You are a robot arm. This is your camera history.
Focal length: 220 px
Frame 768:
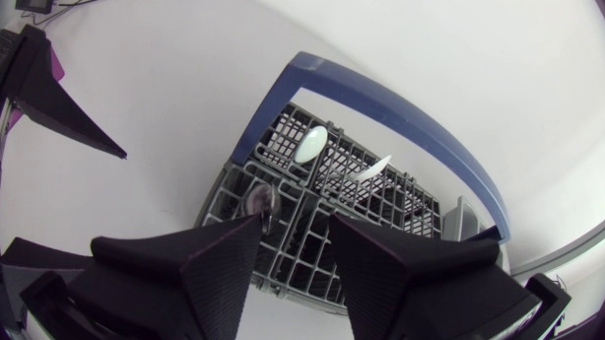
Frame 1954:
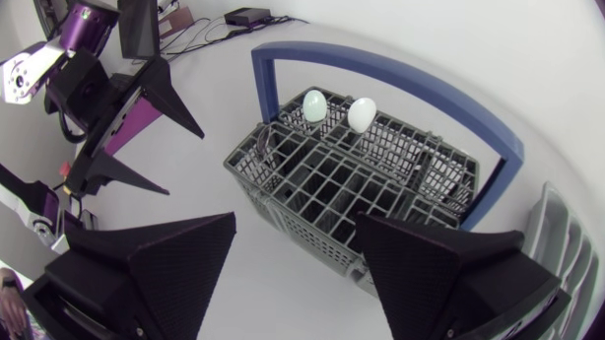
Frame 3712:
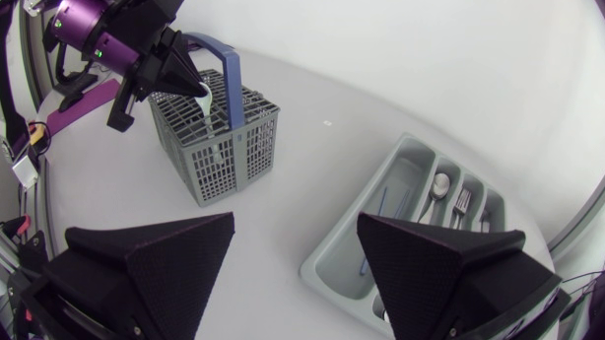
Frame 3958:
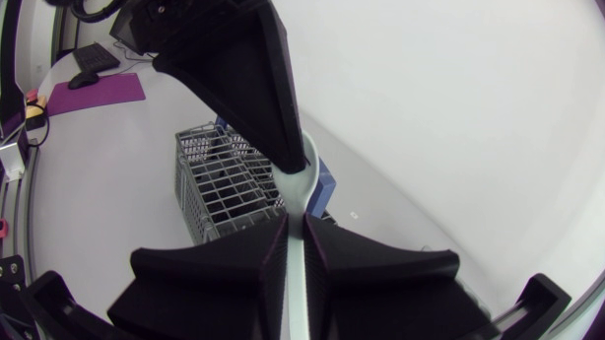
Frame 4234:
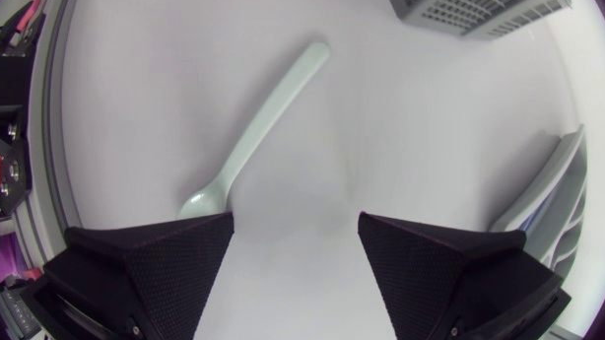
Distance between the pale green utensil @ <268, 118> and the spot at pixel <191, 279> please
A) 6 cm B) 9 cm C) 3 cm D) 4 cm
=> B
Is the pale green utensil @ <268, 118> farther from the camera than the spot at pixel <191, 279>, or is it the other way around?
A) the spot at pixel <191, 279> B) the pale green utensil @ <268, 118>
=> B
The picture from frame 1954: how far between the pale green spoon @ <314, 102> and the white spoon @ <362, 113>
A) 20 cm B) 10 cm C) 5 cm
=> C
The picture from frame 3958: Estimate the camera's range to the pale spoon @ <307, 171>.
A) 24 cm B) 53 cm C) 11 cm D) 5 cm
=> C
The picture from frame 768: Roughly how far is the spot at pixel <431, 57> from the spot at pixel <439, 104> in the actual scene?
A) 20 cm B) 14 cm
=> B
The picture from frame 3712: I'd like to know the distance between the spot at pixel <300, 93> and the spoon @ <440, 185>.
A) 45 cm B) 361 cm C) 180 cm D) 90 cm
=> A
